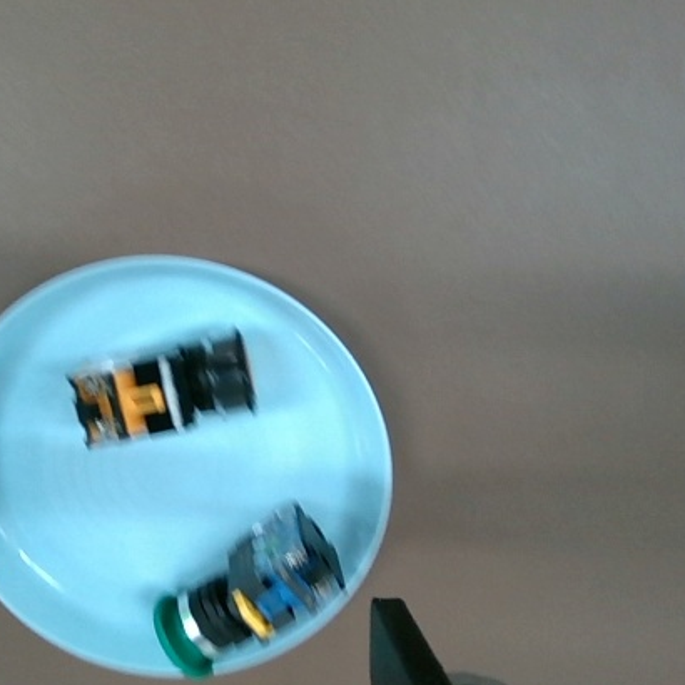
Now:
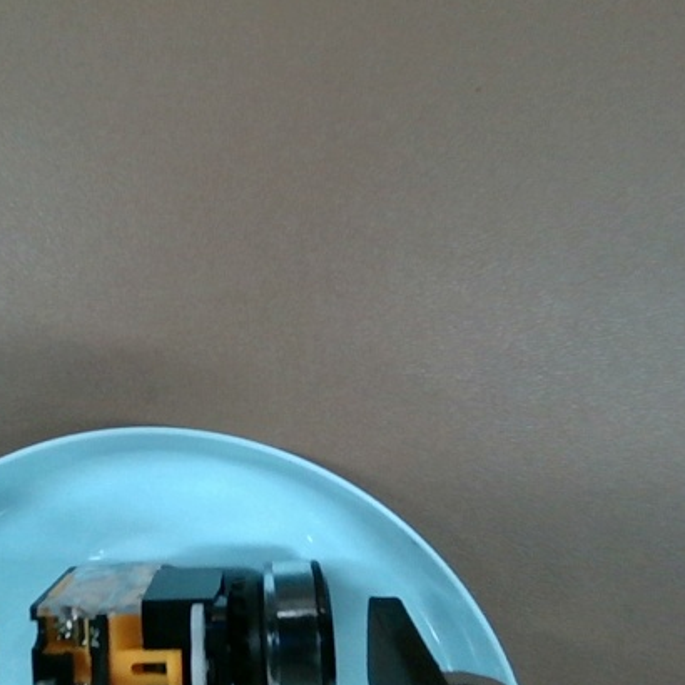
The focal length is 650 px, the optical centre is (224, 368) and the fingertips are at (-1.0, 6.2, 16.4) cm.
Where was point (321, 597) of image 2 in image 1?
[239, 348]
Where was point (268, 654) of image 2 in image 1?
[211, 384]
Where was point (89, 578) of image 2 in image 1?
[99, 359]
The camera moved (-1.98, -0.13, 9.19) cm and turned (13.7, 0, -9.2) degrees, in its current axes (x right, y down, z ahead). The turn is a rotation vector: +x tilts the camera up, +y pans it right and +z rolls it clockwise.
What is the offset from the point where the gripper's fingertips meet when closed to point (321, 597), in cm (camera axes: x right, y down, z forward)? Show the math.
In image 1: (239, 348)
Lens distortion: small
Corrected for the turn = (239, 348) rotated by (-13.7, 0, 9.2) degrees = (230, 507)
Parallax in x = 230 - 321 = -91 px
Pixels from centre = 230 - 224 = 6 px
Depth = (focal length · move right - pixels from centre · move ahead) / parallax = (650 · (-1.98) - 6 · 9.19) / (-91) = (-1287 - 55.14) / (-91) = -1342.14 / (-91) = 14.7 cm
Right of the camera = (x - centre x) · depth / focal length = (321 - 224) · 14.7 / 650 = 2.2 cm
Down from the camera = (y - centre y) · depth / focal length = (597 - 368) · 14.7 / 650 = 5.2 cm
Offset = (right, down, depth) - fingertips = (2.2, 5.2, 14.7) - (-1.0, 6.2, 16.4) = (3.2, -1.0, -1.7) cm
Between the fingers? maybe
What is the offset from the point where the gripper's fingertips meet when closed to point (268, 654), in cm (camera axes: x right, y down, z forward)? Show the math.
In image 1: (211, 384)
Lens distortion: small
Corrected for the turn = (211, 384) rotated by (-13.7, 0, 9.2) degrees = (195, 540)
Parallax in y = 540 - 654 = -114 px
Pixels from centre = 540 - 368 = 172 px
Depth = (focal length · move down - pixels from centre · move ahead) / parallax = (650 · (-0.13) - 172 · 9.19) / (-114) = (-84.5 - 1580.68) / (-114) = -1665.18 / (-114) = 14.6 cm
Right of the camera = (x - centre x) · depth / focal length = (268 - 224) · 14.6 / 650 = 1.0 cm
Down from the camera = (y - centre y) · depth / focal length = (654 - 368) · 14.6 / 650 = 6.4 cm
Offset = (right, down, depth) - fingertips = (1.0, 6.4, 14.6) - (-1.0, 6.2, 16.4) = (2.0, 0.2, -1.8) cm
Between the fingers? maybe
